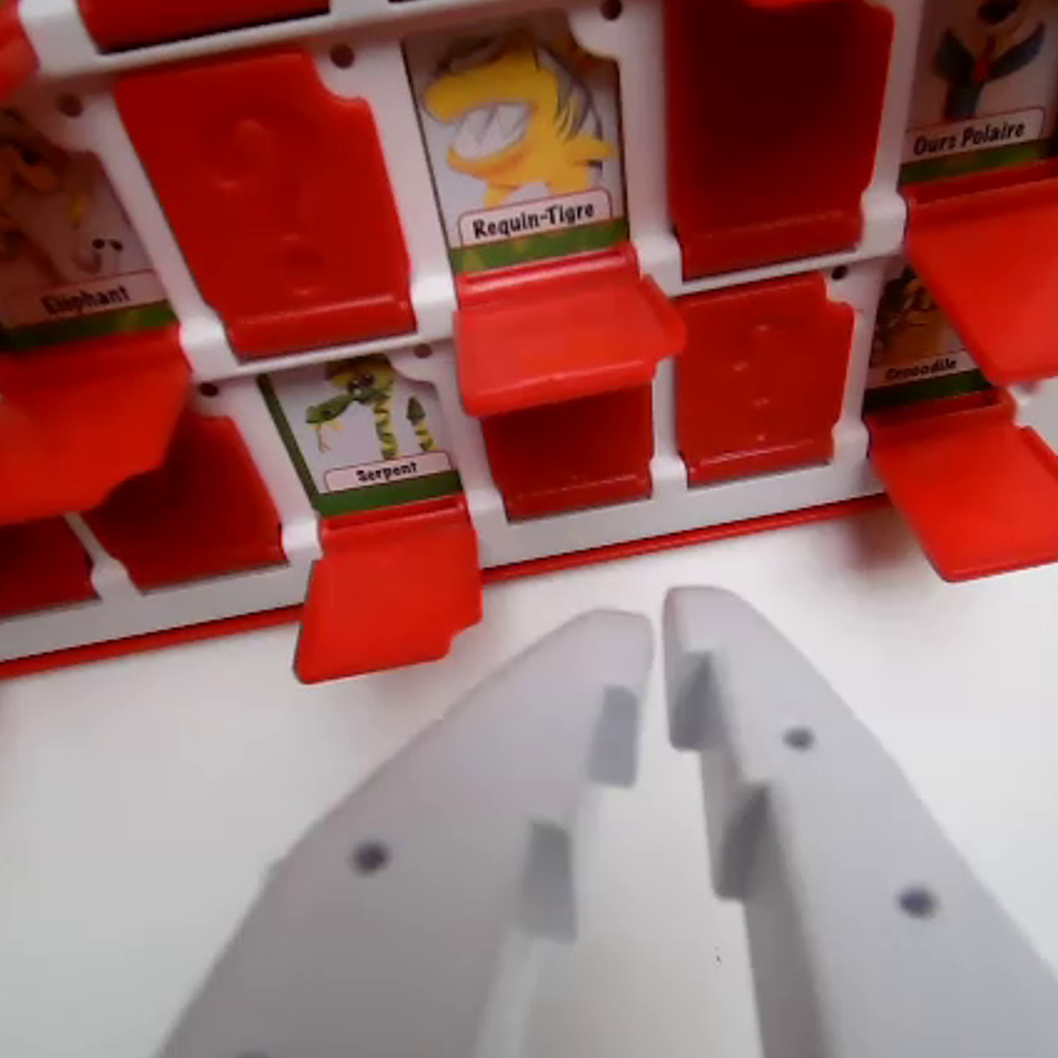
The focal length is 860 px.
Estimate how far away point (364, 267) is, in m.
0.113
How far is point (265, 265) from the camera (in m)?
0.111
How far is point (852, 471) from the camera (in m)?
0.152
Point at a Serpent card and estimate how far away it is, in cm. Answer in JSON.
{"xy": [364, 426], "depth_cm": 14.0}
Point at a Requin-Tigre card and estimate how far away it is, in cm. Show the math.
Pixel: (516, 133)
Edge pixels: (504, 31), (550, 260)
Size in pixels = sqrt((550 - 504)^2 + (260 - 31)^2) = 234 px
Actual size ≈ 2.9 cm
Depth = focal length * actual size / size in pixels = 860 * 2.9 / 234 = 10.7 cm
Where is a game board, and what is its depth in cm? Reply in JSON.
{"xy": [516, 524], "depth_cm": 14.9}
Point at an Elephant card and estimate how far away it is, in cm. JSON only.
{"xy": [36, 212], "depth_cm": 10.9}
